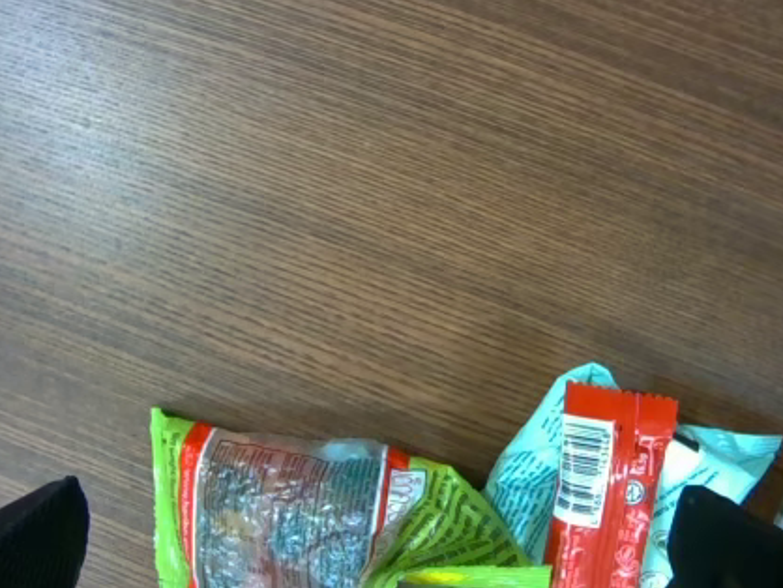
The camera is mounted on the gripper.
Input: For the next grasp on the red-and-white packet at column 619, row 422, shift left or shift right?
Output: That's right.
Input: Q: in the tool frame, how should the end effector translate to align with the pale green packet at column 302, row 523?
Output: 2.6cm left and 8.5cm down.
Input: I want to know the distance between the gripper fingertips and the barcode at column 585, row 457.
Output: My estimate: 11.3cm.
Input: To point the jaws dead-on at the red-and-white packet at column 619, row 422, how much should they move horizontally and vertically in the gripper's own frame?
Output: You'd move 7.4cm right and 4.4cm down.
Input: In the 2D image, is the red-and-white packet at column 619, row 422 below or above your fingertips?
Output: The red-and-white packet at column 619, row 422 appears above the fingertips in the 2D image.
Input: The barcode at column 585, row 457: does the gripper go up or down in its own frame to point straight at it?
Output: Shift down.
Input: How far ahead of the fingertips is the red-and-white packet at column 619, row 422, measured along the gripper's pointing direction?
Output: The red-and-white packet at column 619, row 422: 8.3cm.
